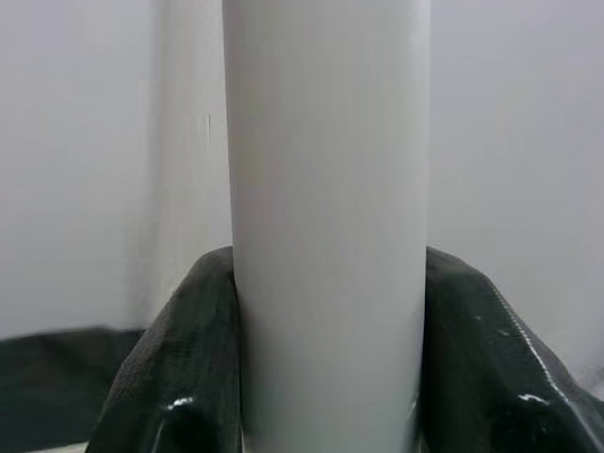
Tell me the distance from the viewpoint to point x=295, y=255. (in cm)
6.6
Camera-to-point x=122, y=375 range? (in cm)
6.1
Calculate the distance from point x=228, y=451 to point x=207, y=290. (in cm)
2.4
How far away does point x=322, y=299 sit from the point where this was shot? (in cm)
6.6
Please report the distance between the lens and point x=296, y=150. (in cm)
6.4
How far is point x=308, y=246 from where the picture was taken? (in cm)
6.6
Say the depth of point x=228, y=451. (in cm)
6.3
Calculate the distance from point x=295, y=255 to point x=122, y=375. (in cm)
2.9
